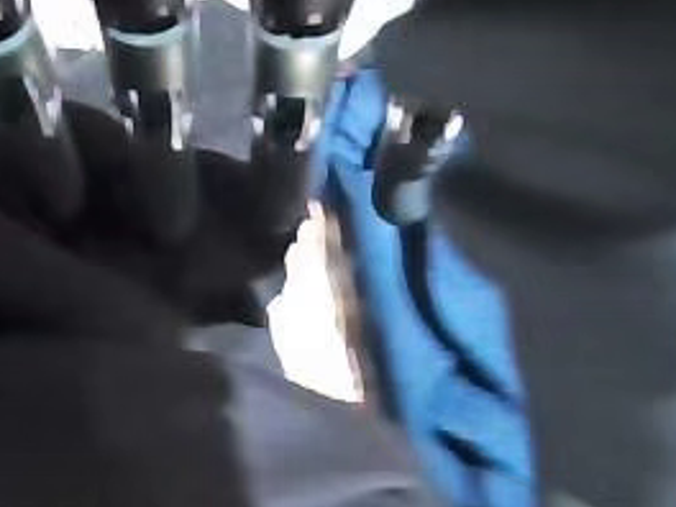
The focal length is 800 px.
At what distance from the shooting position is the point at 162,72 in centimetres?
13.2

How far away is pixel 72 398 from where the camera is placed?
13.8cm

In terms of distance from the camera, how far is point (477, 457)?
0.781 ft

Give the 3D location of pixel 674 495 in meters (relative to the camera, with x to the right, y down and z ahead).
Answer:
(0.028, 0.021, 0.071)

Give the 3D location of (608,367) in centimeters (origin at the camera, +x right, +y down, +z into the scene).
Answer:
(2.1, 1.0, 6.9)

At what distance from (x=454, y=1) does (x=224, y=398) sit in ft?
0.33

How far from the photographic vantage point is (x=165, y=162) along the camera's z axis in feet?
0.49

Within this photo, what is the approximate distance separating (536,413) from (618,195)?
0.078 ft

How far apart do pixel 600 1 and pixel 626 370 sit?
27mm

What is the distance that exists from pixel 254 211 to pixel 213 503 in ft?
0.21

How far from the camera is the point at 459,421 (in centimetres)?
24.1

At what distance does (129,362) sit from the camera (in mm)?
145

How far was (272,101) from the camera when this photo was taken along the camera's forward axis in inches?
5.76

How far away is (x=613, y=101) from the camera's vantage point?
0.06 m

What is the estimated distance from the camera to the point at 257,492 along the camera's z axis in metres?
0.15

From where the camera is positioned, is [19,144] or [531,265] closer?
[531,265]

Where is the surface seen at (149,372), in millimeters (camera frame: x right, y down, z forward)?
(-35, 21, 146)

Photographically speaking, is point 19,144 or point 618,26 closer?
point 618,26
